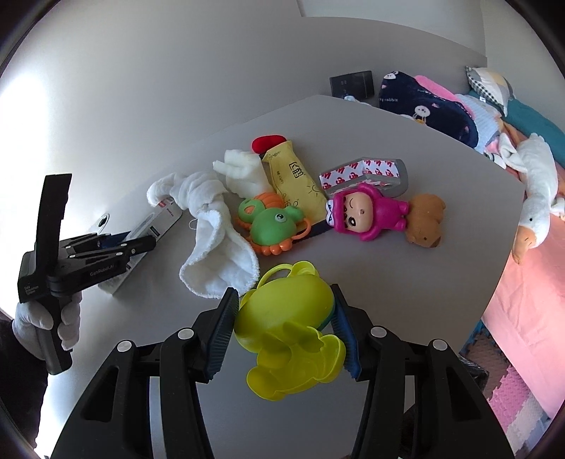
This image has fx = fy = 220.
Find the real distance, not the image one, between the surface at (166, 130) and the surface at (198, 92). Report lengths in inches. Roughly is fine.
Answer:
4 inches
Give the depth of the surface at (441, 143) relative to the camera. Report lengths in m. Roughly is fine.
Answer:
0.23 meters
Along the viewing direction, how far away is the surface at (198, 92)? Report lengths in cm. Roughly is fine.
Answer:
32 centimeters
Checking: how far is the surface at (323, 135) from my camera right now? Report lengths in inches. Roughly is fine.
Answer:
12 inches
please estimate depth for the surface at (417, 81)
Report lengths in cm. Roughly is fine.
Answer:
39 centimeters
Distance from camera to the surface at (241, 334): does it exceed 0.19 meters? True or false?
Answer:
false
